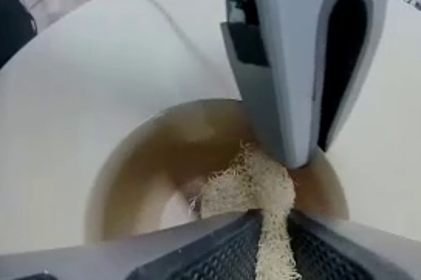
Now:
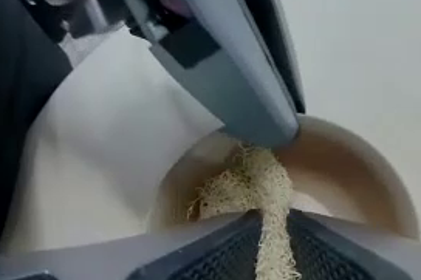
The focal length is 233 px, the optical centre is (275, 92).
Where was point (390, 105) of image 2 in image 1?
[362, 133]
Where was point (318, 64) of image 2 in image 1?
hidden
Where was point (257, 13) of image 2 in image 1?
moved
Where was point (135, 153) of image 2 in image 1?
[82, 153]
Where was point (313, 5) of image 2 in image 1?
hidden
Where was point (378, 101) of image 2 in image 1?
[350, 127]
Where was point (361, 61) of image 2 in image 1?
hidden
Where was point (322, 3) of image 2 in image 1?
hidden
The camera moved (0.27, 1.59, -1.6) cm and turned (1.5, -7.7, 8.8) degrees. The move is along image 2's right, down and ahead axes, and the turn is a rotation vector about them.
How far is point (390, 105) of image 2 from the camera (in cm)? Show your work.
Same point in image 1: (362, 133)
Lens distortion: too large to triangulate
Depth by eye ≈ 21.0 cm
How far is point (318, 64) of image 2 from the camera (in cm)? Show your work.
Same point in image 1: hidden, so can't triangulate
Depth by eye ≈ 23.6 cm
